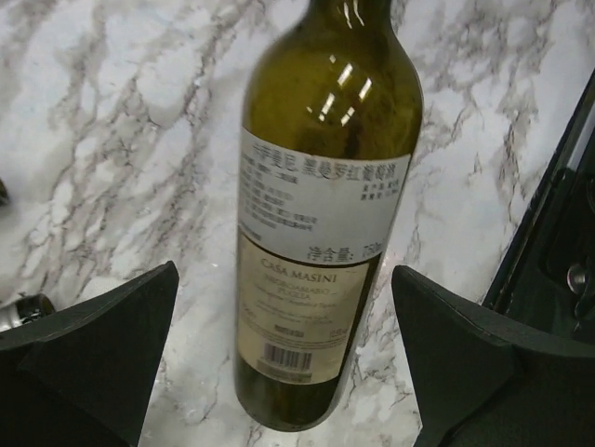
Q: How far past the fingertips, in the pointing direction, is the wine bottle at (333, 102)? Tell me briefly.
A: Something like 1.0 inches.
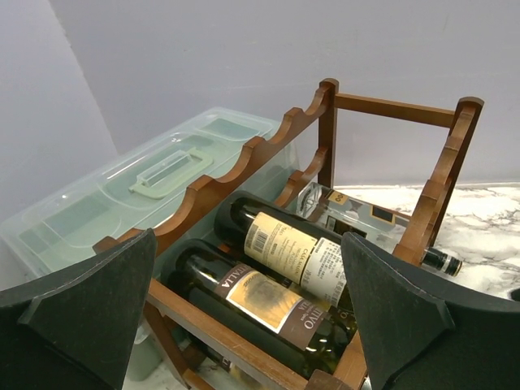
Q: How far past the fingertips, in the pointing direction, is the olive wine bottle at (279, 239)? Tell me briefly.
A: Something like 4.5 inches.
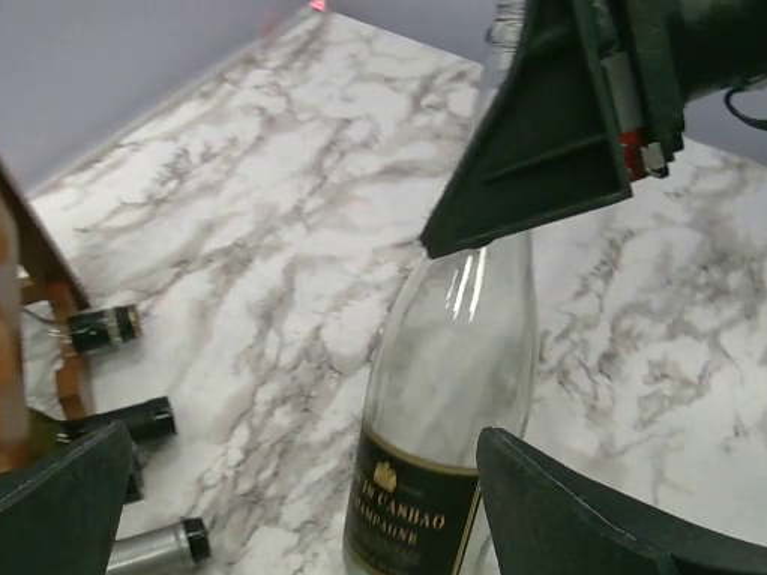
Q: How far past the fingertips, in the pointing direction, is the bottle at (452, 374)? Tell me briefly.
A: Something like 3.5 inches.
